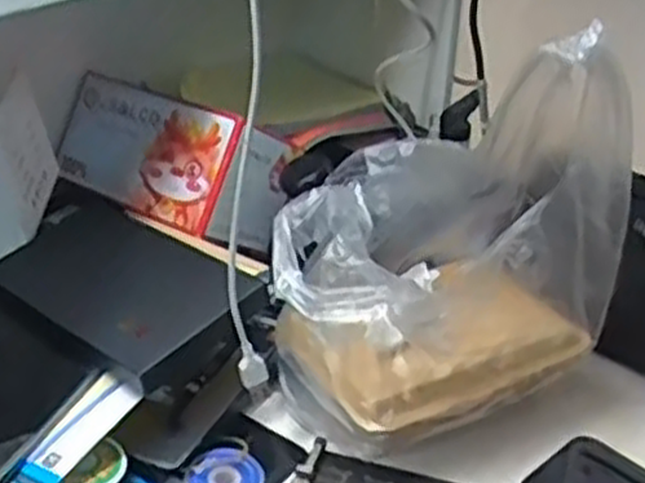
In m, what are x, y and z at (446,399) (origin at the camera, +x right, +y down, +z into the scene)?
(0.073, 0.093, 0.551)

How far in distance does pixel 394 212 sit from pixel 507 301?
93 mm

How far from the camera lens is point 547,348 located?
1.961 feet

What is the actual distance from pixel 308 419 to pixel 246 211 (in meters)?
0.200

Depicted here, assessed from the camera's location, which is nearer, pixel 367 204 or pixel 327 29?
pixel 367 204

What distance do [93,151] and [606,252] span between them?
411 millimetres

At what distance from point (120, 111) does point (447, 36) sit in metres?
0.352

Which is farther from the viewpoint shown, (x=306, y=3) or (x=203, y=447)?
(x=306, y=3)

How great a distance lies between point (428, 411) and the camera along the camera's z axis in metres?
0.542

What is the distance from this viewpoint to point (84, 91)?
0.779 m

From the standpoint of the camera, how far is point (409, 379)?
54.9 centimetres

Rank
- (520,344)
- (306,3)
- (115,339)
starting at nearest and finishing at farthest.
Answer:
(115,339) → (520,344) → (306,3)

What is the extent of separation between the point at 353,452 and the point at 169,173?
267mm

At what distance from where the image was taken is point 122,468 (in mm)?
520

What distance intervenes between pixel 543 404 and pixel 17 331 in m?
0.363

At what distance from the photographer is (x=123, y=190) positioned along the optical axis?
28.75 inches

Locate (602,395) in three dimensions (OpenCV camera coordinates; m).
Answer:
(0.194, 0.107, 0.652)

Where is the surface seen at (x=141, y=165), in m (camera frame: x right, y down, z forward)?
(-0.143, -0.060, 0.727)

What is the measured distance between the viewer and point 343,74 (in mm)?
927

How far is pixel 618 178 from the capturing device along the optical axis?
1.804 feet

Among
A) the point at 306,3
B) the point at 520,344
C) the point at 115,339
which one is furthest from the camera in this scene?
the point at 306,3

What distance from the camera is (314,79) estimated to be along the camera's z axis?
974 mm
